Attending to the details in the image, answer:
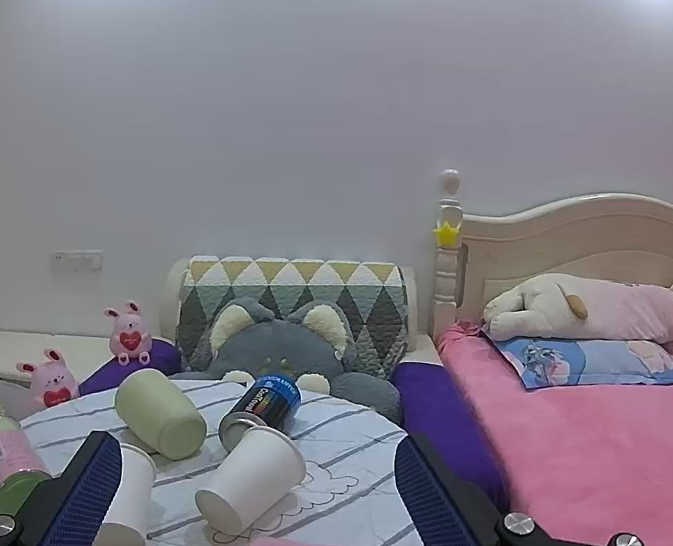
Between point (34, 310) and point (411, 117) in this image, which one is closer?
point (411, 117)

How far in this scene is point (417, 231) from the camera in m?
1.347

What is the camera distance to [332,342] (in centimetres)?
110.7

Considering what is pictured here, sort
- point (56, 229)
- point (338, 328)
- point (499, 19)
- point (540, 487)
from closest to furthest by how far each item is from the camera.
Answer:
point (540, 487)
point (338, 328)
point (499, 19)
point (56, 229)

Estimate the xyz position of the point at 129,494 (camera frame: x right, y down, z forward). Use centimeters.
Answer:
(-16.0, 17.5, 28.1)

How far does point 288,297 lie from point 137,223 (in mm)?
608

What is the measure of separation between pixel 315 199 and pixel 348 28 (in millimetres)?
580

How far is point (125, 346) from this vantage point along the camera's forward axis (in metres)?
0.998

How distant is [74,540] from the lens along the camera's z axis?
0.220ft

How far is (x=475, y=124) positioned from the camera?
1281 millimetres

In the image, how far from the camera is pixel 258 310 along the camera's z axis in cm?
113.3

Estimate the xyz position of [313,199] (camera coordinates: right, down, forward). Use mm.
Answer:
(-69, -228, 1336)

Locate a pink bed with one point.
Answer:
(650,463)

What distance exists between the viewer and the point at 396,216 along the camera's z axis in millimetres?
1340

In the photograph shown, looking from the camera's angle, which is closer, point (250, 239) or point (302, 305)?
point (302, 305)

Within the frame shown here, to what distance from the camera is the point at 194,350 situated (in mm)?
1162

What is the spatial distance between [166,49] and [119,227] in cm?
65.1

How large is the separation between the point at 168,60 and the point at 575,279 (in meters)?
1.481
